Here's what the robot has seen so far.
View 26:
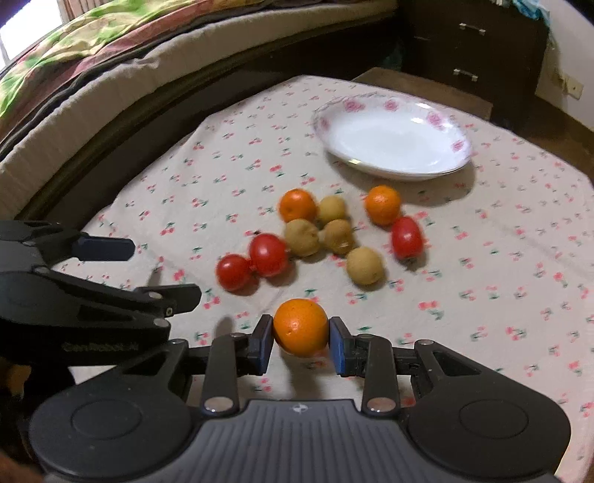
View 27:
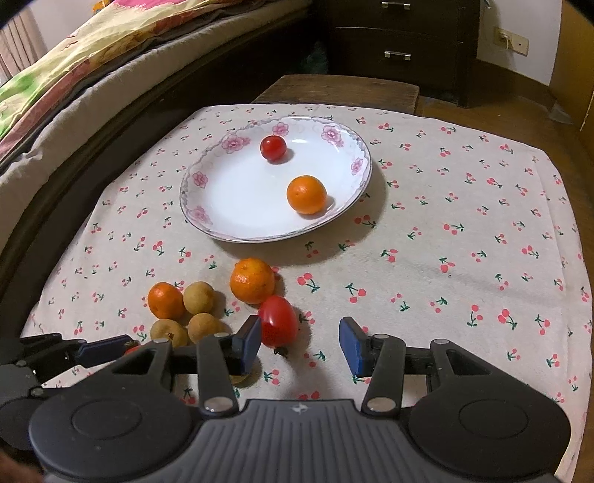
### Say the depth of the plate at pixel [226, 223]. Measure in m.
It's roughly 0.246 metres from the lens.

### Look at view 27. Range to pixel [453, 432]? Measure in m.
0.043 metres or so.

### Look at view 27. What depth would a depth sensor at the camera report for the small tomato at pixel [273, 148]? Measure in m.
I'd say 0.276 metres.

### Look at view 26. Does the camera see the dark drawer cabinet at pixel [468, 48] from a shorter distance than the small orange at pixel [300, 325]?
Nope

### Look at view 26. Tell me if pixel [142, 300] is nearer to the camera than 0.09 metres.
Nope

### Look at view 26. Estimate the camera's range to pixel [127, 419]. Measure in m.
Close to 0.043 metres.

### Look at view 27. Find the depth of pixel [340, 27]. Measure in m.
Estimated at 0.712 metres.

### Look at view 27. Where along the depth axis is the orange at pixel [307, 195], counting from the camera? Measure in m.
Approximately 0.219 metres.

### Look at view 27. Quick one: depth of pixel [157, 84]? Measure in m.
I'd estimate 0.359 metres.

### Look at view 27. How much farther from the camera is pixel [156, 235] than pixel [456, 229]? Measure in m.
0.052 metres farther.

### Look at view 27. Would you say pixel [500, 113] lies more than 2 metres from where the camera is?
Nope

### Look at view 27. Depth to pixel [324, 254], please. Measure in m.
It's 0.223 metres away.

